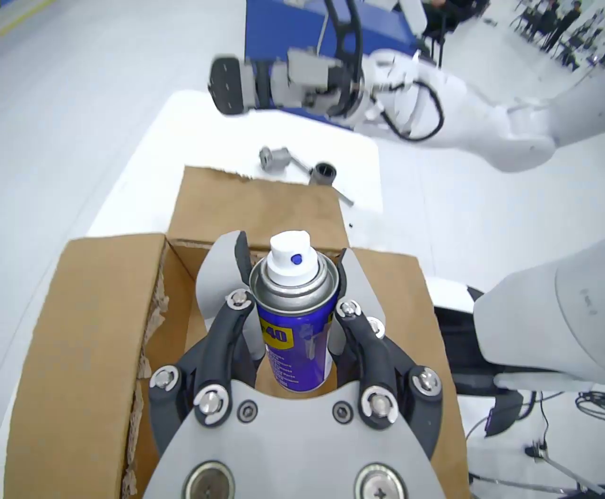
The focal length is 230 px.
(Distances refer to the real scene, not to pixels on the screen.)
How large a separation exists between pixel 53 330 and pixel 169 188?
1.118 ft

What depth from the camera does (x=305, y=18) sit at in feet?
2.312

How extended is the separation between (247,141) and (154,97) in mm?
1447

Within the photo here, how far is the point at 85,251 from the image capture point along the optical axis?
0.800 ft

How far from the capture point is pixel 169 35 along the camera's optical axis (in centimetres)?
177.6

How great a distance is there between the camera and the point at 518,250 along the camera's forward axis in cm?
158.6

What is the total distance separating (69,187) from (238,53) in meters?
1.712

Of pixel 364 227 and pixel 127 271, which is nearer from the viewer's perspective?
pixel 127 271

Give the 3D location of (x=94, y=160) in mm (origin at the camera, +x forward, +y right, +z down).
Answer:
(1191, -1105, -522)

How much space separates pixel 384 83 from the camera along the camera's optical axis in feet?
0.898

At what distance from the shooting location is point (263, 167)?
54.9cm

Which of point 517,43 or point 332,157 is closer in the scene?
point 332,157

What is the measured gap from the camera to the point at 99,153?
47.82 inches

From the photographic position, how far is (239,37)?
6.427 ft

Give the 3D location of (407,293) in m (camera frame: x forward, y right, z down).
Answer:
(0.298, 0.151, 0.051)

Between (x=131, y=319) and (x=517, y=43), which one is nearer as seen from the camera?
(x=131, y=319)

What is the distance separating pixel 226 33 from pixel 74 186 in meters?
1.932

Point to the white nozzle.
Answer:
(292, 260)
